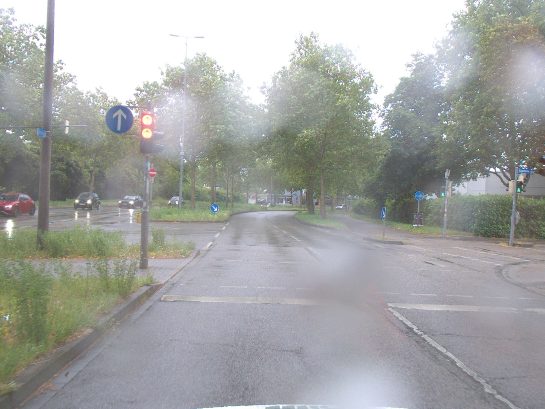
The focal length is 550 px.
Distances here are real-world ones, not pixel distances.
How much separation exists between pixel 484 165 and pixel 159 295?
1709 inches

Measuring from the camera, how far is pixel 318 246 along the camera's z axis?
19.9 meters

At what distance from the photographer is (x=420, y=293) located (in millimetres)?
10028

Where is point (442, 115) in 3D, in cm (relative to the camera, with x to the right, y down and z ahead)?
(1447, -721, 4657)

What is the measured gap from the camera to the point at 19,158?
54987 mm

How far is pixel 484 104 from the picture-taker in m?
35.8

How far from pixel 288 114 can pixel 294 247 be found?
2622 cm

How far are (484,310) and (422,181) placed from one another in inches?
1648

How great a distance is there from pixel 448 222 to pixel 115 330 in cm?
3624

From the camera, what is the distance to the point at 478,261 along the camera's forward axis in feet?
55.4

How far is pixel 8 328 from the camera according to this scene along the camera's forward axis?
17.7ft

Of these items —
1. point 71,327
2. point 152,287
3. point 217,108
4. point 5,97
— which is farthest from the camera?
point 217,108

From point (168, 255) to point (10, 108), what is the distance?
34441mm

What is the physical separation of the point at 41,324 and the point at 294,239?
18.0 metres

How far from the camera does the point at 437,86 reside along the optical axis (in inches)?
2033

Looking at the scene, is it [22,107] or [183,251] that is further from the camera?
[22,107]

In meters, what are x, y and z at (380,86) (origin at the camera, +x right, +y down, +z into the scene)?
(9.35, -9.74, 47.38)

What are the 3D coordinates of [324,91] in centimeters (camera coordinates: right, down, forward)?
(461, -955, 4860)

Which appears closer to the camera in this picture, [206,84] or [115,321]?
[115,321]

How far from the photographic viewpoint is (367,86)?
146 feet

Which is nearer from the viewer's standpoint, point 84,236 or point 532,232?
point 84,236

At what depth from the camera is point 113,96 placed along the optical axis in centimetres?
6173

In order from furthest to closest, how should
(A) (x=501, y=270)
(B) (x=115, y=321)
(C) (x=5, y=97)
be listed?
(C) (x=5, y=97) → (A) (x=501, y=270) → (B) (x=115, y=321)
